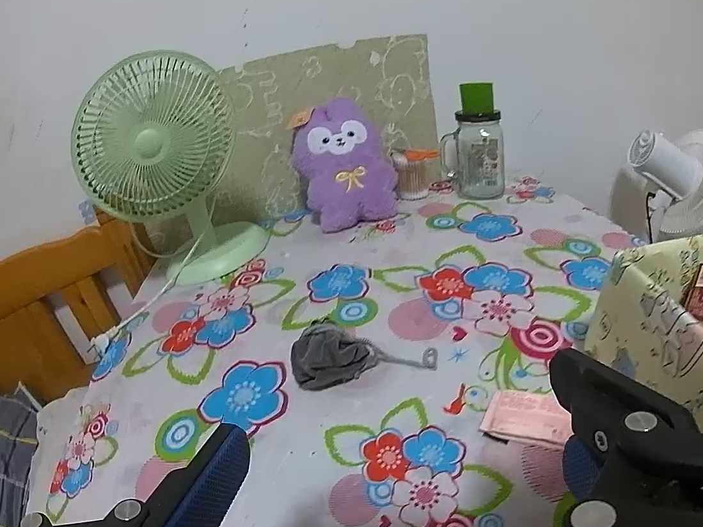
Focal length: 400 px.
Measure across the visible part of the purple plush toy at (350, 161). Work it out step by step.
Physical size ≈ 12.0 cm
Edge pixels: (306, 179), (381, 150)
Apparent size = √((381 - 306)² + (179 - 150)²) = 80 px
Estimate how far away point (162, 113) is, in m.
0.341
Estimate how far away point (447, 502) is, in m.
0.221
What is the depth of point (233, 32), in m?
0.473
